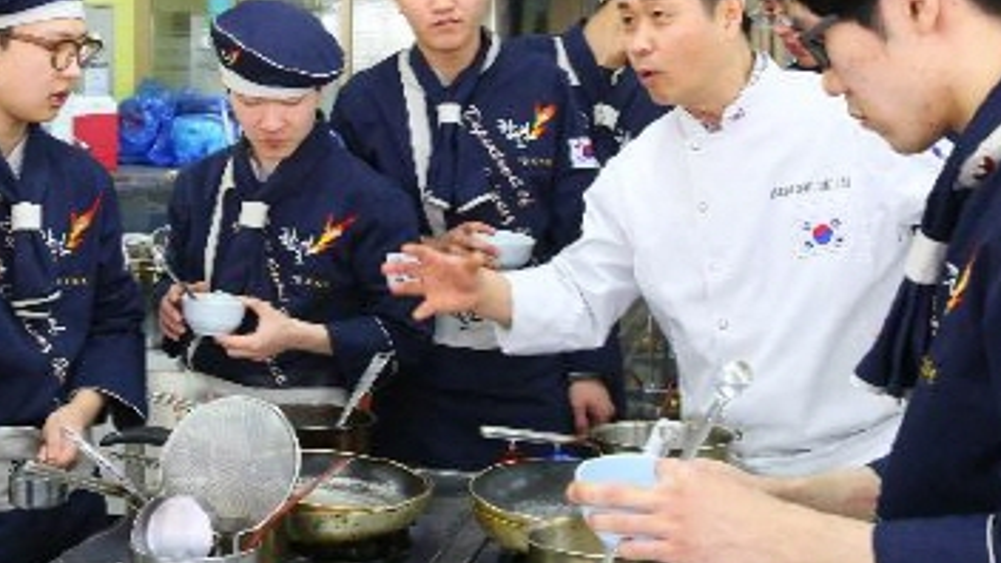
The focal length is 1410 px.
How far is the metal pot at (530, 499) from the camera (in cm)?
198.5
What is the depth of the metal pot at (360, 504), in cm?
193.8
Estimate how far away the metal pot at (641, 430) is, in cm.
208.0
